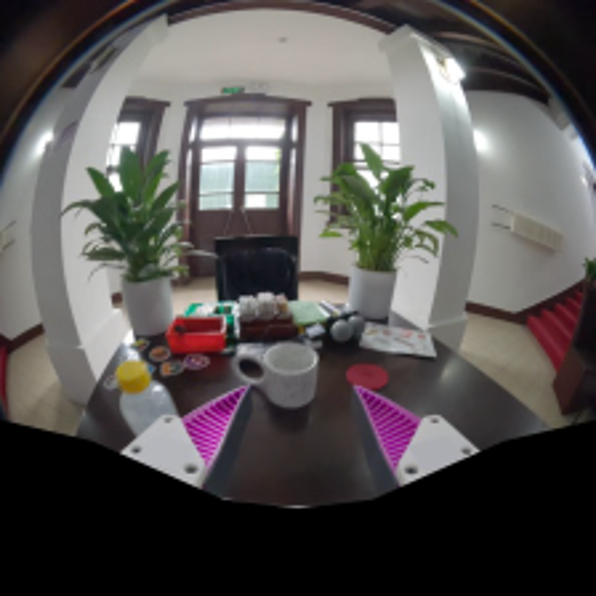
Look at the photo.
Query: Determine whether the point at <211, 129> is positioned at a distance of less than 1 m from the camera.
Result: no
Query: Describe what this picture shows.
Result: A gripper with two purple ribbed fingers is held over a dark table with a mug, a yellow-capped bottle, a red disc and other small items on it, in a white-walled room with two potted plants and a dark wooden door behind.
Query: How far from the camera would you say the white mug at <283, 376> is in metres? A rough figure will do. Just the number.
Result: 0.4
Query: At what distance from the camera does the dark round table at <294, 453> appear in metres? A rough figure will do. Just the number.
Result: 0.3
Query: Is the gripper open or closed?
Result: The gripper is open, with its two fingers spread apart.
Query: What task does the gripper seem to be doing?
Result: It seems to be reaching for the mug, perhaps to move it onto the red disc, though the photo alone doesn't make this certain.
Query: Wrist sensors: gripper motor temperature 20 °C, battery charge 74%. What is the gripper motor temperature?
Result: The gripper motor temperature is 20 °C.
